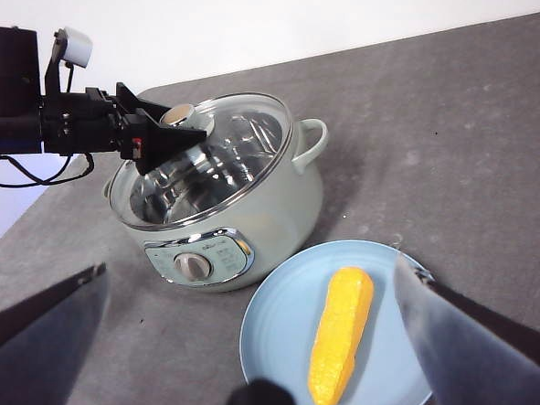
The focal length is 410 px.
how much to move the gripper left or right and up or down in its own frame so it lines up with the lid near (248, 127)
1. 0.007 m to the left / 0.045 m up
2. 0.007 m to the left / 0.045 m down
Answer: 2. 0.007 m to the left / 0.045 m down
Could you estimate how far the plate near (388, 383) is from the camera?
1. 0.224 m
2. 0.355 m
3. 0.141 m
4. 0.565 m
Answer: 2. 0.355 m
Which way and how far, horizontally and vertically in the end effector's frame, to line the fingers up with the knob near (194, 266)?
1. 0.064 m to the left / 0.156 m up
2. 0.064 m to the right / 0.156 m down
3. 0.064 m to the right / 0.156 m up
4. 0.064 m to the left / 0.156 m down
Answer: 4. 0.064 m to the left / 0.156 m down
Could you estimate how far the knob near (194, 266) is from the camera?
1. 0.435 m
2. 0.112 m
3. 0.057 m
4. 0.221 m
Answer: 1. 0.435 m
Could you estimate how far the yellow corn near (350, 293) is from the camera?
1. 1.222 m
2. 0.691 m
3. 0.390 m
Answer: 3. 0.390 m
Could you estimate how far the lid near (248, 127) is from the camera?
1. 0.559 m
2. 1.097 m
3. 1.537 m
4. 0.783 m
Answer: 1. 0.559 m
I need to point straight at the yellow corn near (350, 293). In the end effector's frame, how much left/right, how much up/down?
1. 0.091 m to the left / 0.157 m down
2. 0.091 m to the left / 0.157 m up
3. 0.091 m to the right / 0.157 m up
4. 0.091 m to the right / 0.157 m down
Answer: 4. 0.091 m to the right / 0.157 m down
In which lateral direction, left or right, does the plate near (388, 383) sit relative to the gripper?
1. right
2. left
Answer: 1. right
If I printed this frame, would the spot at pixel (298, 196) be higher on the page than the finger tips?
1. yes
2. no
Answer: 1. yes
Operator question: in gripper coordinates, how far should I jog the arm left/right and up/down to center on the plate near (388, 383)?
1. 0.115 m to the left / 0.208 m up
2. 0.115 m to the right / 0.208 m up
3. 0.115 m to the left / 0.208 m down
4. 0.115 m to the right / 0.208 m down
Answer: 4. 0.115 m to the right / 0.208 m down
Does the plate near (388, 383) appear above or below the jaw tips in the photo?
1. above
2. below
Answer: 2. below
